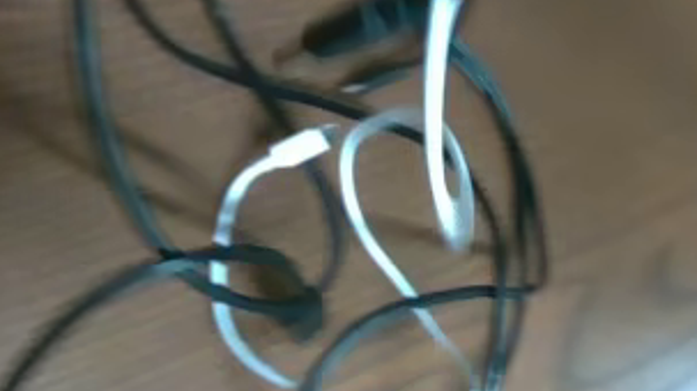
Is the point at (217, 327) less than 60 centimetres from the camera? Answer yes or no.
yes
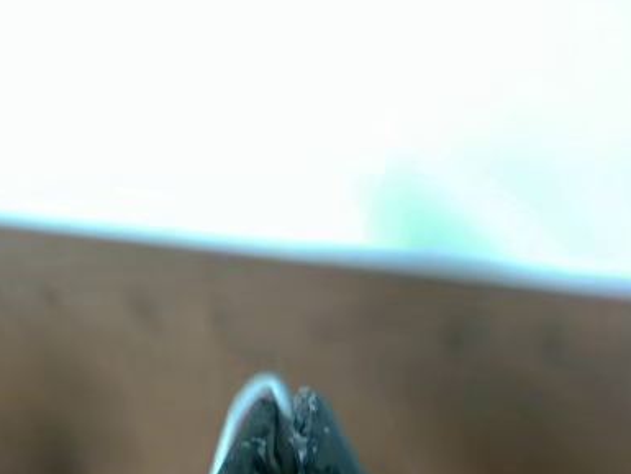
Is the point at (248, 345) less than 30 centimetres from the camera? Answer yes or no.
no
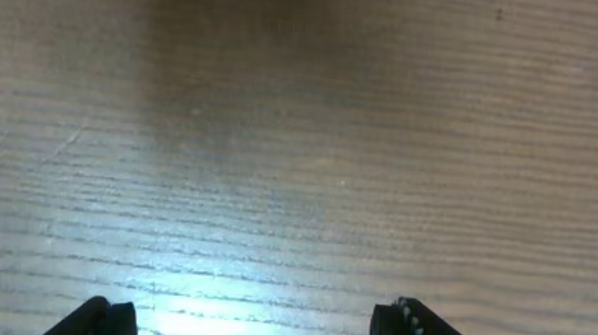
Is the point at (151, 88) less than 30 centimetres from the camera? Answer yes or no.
yes
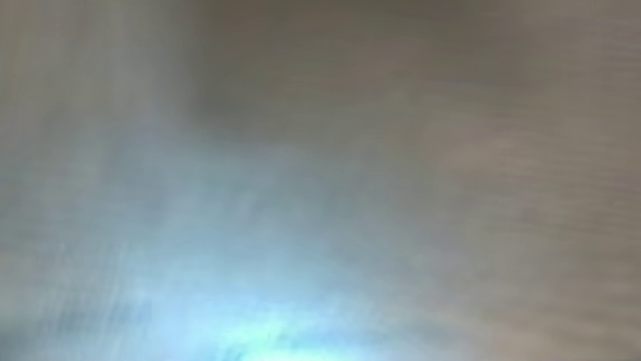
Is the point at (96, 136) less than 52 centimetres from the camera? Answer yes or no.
yes
